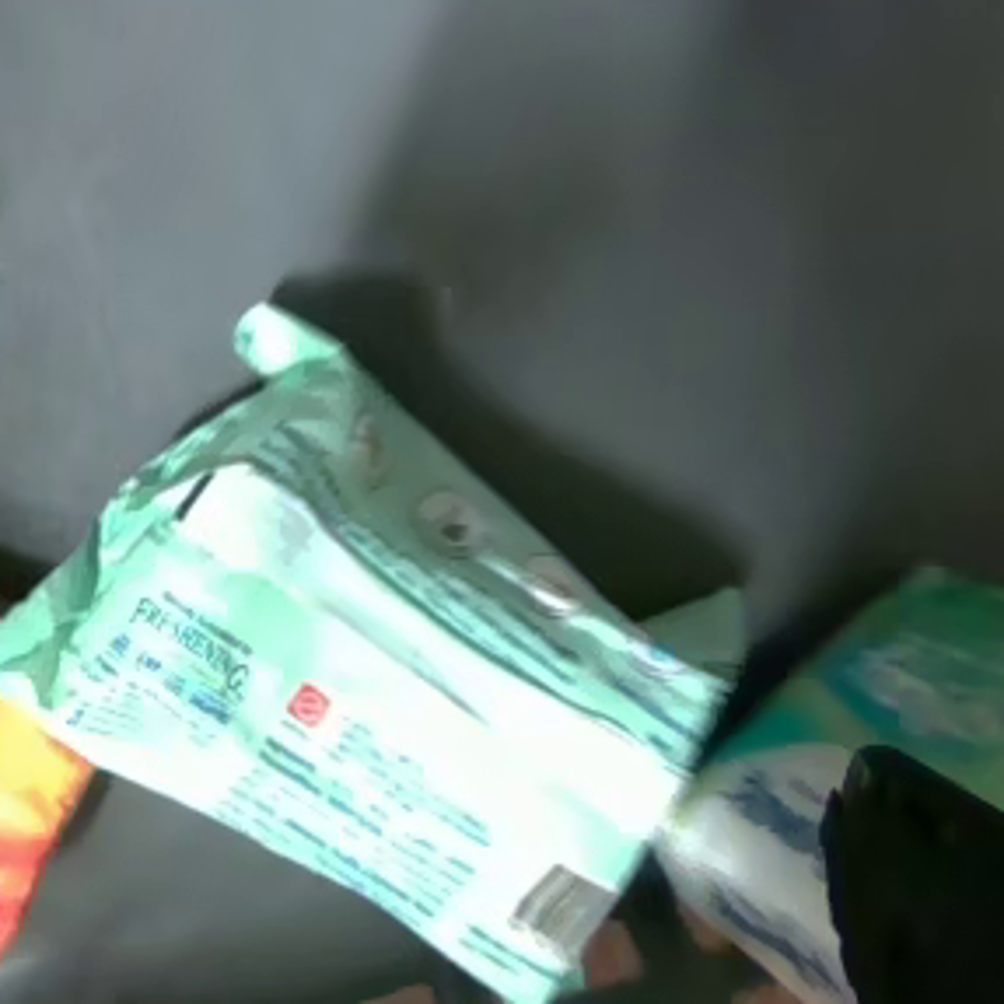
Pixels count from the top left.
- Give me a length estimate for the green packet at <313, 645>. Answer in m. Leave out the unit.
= 0.098
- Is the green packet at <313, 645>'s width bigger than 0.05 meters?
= yep
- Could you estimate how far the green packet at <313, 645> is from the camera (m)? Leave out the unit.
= 0.163
